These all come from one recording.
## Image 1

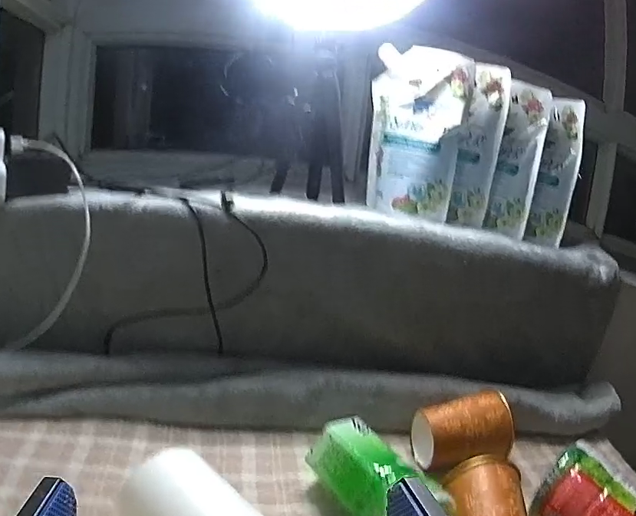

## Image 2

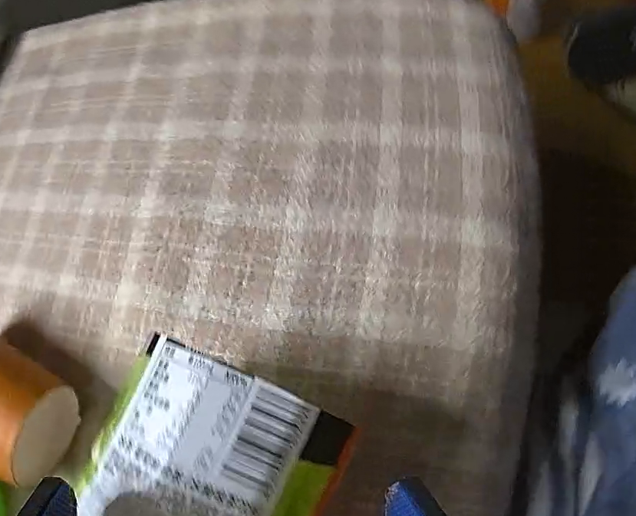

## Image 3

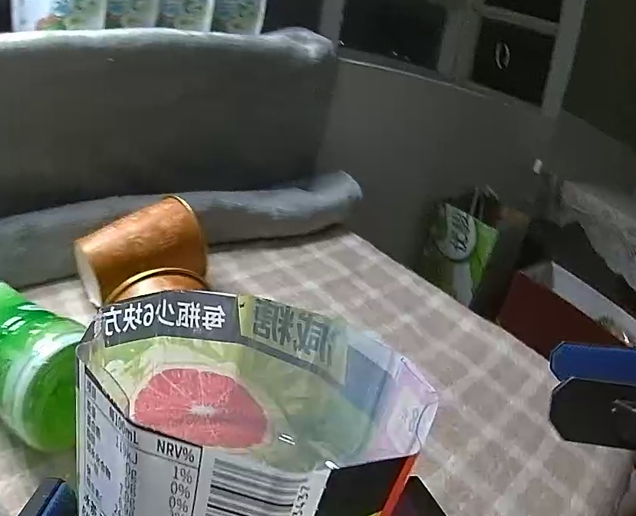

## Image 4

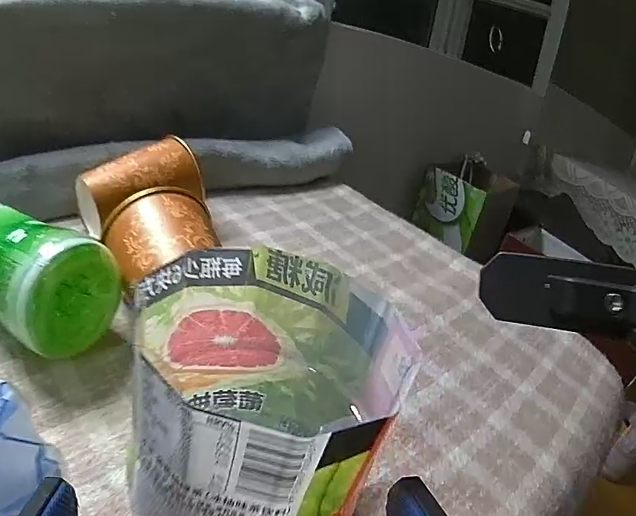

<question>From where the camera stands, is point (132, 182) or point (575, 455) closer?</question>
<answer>point (575, 455)</answer>
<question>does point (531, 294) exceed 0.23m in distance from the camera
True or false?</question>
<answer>false</answer>
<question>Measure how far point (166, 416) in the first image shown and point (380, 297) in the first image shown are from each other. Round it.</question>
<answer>about 0.24m</answer>
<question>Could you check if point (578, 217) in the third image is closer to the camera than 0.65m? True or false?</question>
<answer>false</answer>
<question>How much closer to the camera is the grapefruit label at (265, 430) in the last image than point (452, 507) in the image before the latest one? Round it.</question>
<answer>0.13m</answer>
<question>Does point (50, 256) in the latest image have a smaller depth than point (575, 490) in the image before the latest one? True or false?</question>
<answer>true</answer>
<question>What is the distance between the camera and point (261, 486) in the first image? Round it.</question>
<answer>about 0.34m</answer>
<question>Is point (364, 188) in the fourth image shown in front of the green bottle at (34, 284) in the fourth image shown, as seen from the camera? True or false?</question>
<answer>false</answer>
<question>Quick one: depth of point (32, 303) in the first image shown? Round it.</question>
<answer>about 0.40m</answer>
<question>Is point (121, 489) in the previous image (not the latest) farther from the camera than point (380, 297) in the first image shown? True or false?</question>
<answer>false</answer>
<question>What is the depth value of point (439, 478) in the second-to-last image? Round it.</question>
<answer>about 0.25m</answer>
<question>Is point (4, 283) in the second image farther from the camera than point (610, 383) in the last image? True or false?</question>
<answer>false</answer>
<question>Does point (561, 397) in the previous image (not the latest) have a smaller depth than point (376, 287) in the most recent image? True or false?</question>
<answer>true</answer>
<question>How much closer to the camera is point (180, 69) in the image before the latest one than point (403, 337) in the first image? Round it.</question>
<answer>0.09m</answer>
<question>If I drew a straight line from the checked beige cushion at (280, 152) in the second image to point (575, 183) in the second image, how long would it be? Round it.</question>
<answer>about 0.42m</answer>
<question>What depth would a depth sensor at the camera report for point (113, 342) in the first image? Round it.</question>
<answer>about 0.42m</answer>
